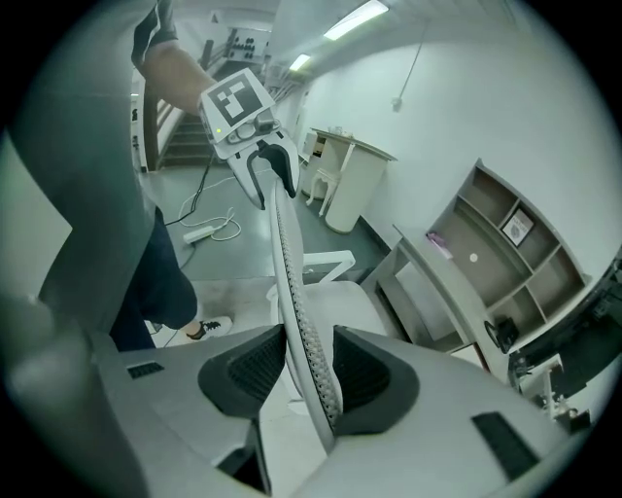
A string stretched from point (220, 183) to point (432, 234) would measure 198.1 centimetres.
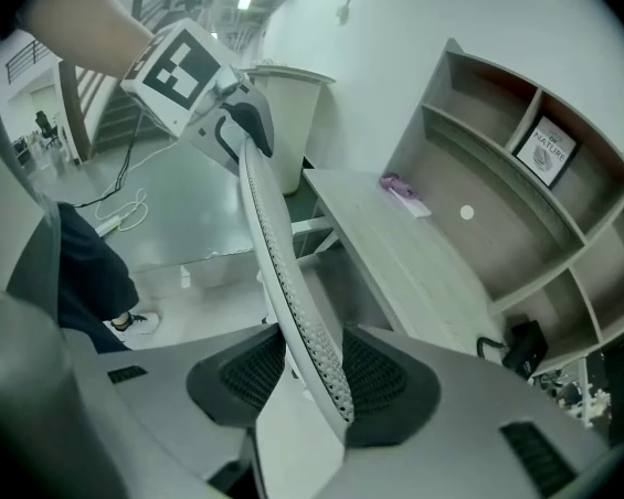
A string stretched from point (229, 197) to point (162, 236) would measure 47.5 centimetres.
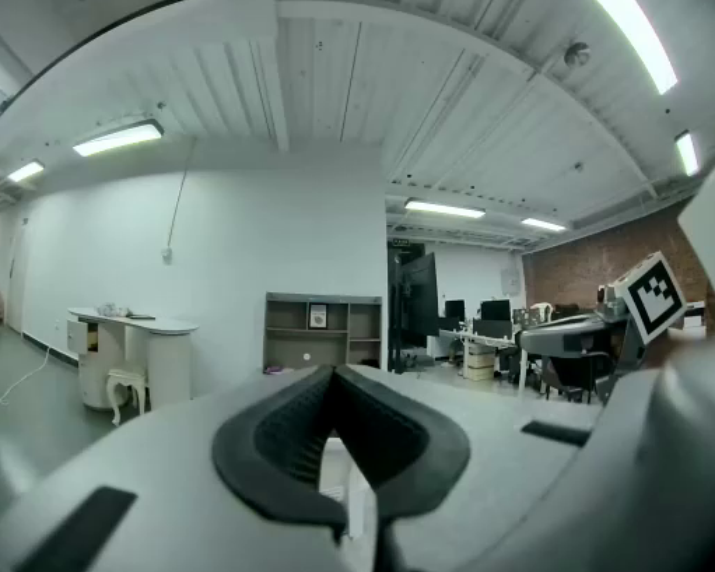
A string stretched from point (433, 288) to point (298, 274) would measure 113.8 centimetres.
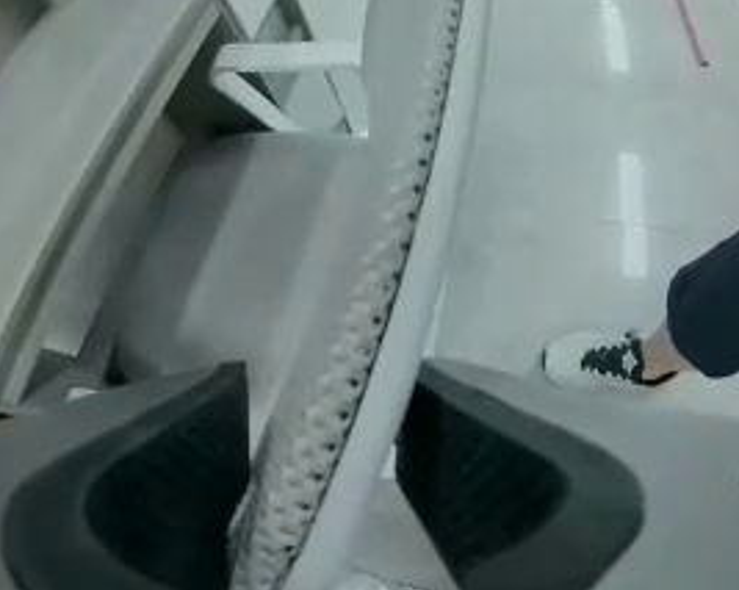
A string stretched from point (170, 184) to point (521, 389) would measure 79.6 centimetres.
